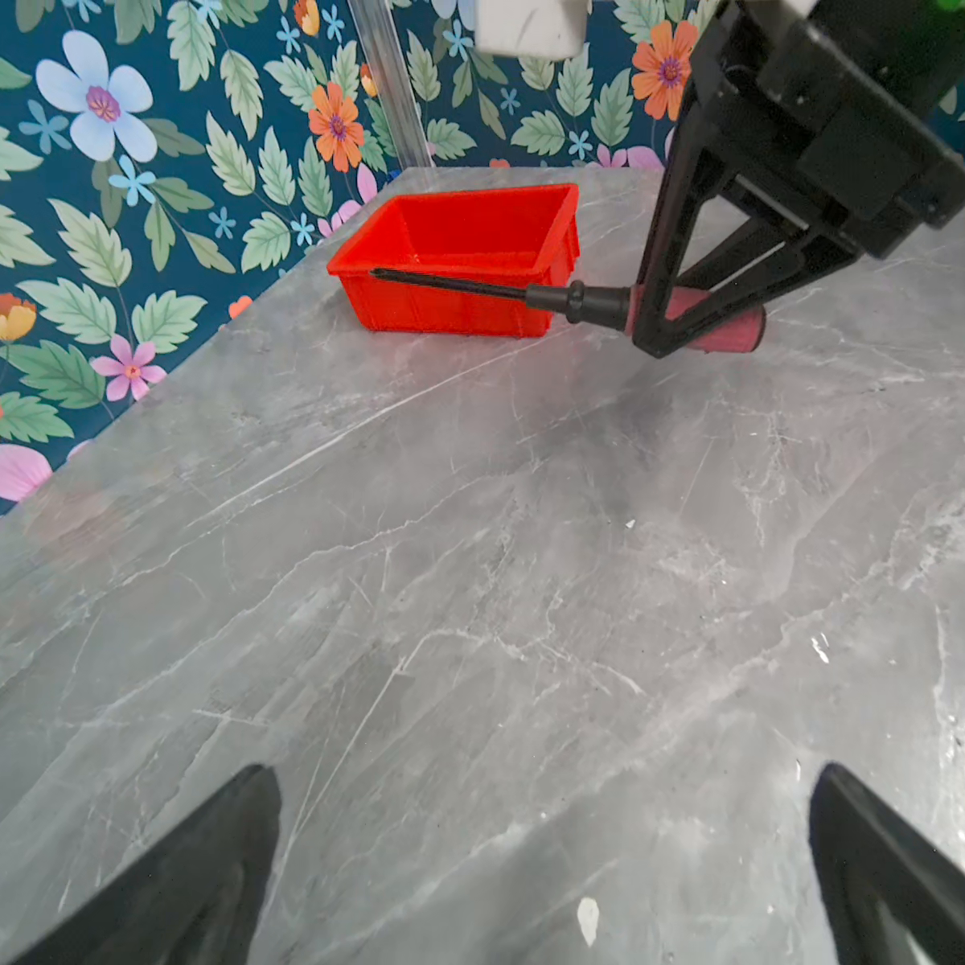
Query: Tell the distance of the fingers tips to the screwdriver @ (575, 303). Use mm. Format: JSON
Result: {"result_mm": 181}
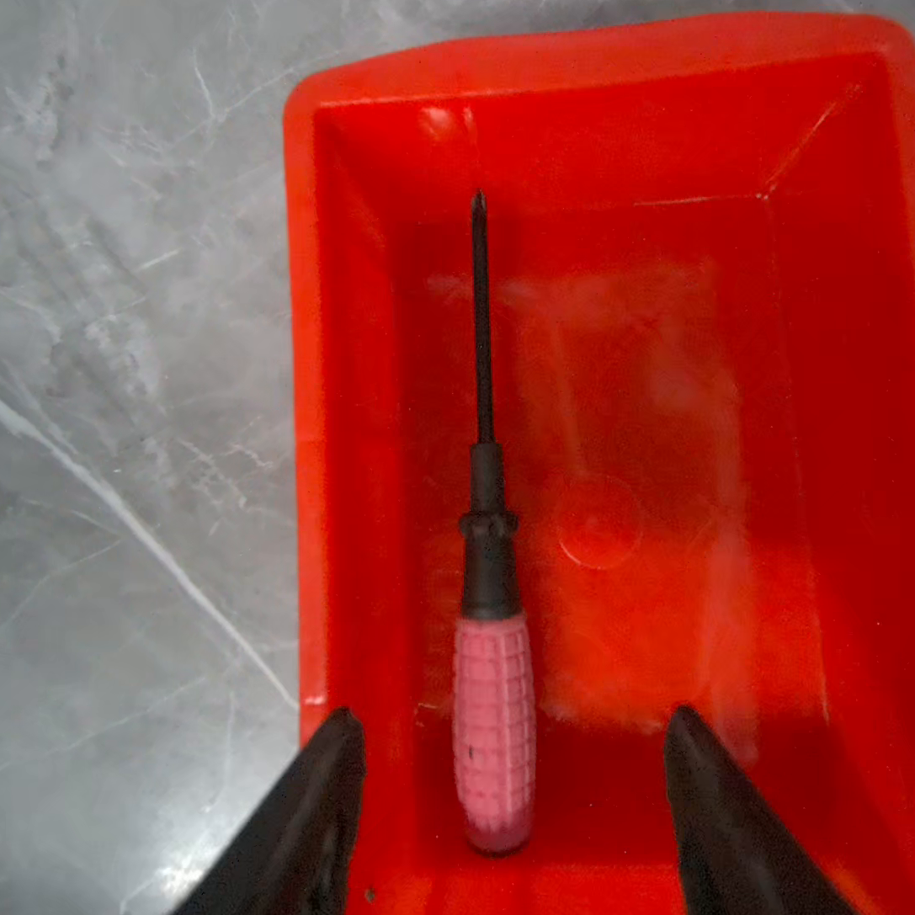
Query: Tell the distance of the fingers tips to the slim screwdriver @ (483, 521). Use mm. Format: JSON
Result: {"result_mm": 61}
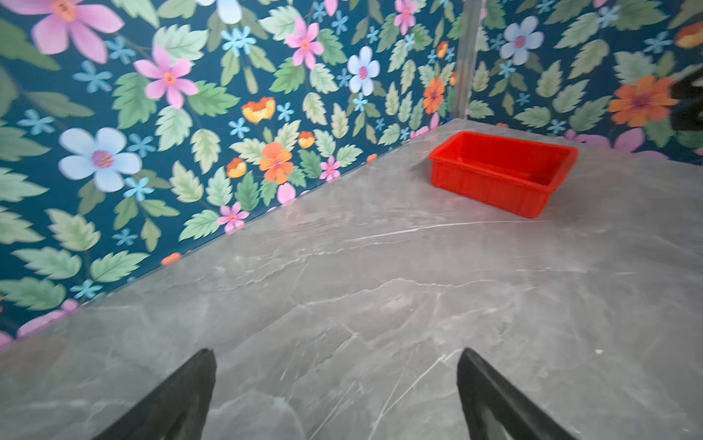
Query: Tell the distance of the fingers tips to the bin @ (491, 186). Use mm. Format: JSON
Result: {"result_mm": 410}
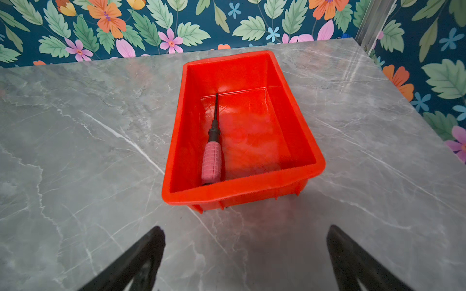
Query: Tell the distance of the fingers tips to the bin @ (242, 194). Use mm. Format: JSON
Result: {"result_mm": 34}
